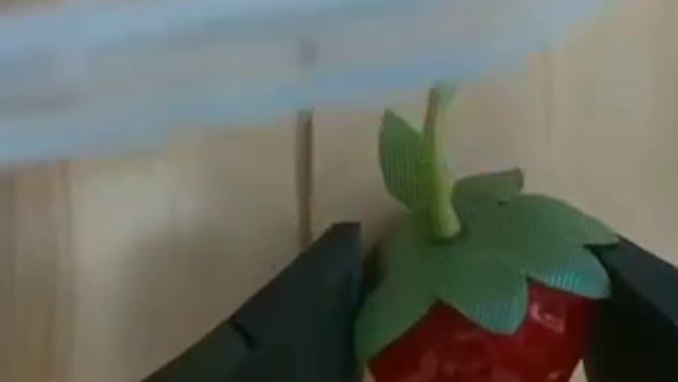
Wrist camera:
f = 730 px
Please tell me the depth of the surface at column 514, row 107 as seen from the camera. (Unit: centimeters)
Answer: About 11.5 cm.
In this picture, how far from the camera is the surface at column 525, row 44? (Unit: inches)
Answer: Somewhere near 4.5 in.
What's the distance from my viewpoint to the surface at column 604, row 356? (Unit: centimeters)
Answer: I'd estimate 9.1 cm.
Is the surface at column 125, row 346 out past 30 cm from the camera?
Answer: No
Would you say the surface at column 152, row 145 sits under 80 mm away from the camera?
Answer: No
